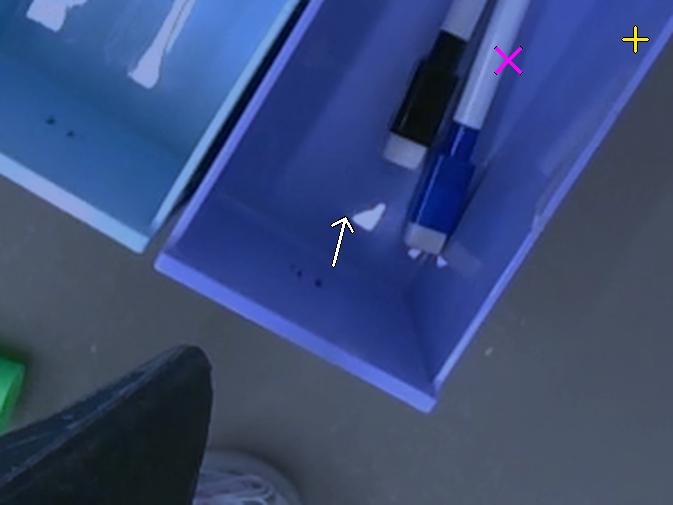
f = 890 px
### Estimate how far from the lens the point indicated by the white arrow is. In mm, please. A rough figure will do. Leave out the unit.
278

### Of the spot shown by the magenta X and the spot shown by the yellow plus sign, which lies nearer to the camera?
spot shown by the yellow plus sign

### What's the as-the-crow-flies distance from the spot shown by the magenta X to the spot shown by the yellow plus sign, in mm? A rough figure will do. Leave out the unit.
58

